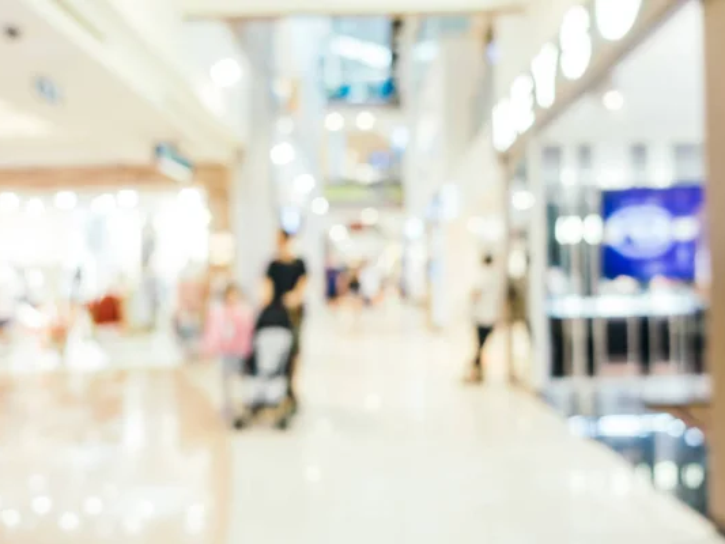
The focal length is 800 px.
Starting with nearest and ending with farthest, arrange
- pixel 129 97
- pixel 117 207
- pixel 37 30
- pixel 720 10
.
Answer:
pixel 720 10 < pixel 37 30 < pixel 129 97 < pixel 117 207

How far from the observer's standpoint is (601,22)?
4.67 m

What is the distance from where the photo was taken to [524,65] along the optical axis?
7212mm

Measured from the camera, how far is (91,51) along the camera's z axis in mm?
5570

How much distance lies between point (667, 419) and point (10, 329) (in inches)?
413

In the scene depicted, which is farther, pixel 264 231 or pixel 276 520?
pixel 264 231

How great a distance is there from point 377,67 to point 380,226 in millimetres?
8759

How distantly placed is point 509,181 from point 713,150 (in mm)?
4397

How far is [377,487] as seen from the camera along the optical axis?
4343mm

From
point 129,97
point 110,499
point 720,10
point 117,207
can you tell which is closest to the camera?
point 720,10

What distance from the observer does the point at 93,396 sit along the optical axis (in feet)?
25.8

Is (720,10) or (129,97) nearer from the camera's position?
(720,10)

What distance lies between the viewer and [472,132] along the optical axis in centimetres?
1506

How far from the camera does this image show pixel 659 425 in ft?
19.4

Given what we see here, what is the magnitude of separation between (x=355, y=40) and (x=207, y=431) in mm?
32782

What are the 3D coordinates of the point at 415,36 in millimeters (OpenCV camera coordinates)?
(1543, -6876, 23351)

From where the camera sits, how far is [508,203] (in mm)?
8009

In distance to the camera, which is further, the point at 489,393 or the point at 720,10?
the point at 489,393

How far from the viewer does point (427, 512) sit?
12.7ft

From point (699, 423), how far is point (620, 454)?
1.40m

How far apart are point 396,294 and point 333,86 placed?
11375mm

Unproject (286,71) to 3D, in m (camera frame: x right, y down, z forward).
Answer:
(-1.70, -4.48, 17.83)

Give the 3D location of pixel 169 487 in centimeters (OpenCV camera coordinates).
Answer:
(-107, 120, 442)
